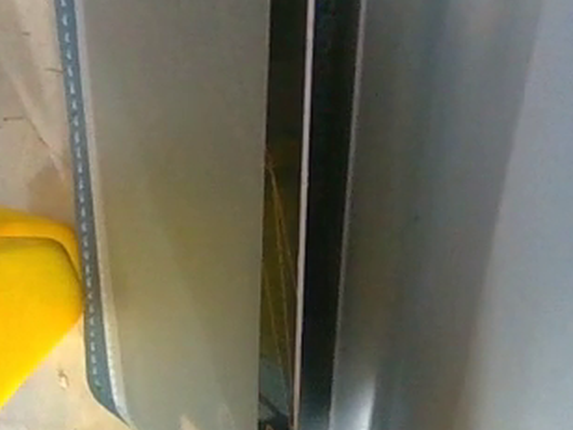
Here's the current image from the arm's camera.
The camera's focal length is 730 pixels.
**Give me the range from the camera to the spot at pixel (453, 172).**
8.0 centimetres

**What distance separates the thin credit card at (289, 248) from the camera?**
9.0 centimetres

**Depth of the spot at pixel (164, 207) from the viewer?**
11.6 centimetres

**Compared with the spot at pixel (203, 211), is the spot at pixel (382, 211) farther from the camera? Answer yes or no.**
no

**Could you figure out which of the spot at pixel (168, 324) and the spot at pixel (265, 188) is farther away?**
the spot at pixel (168, 324)

